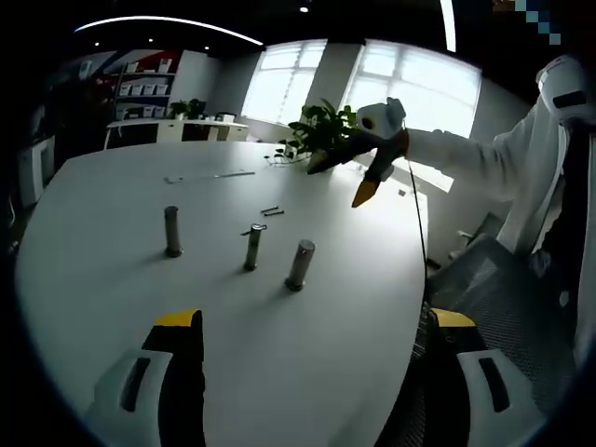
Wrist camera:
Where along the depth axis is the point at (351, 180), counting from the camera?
approximately 0.998 m
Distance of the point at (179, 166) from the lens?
approximately 0.495 m
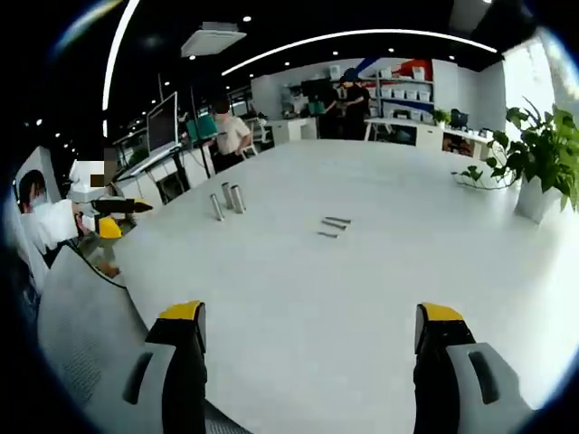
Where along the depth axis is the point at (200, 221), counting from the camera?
approximately 0.387 m
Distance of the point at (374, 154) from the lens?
approximately 0.618 m
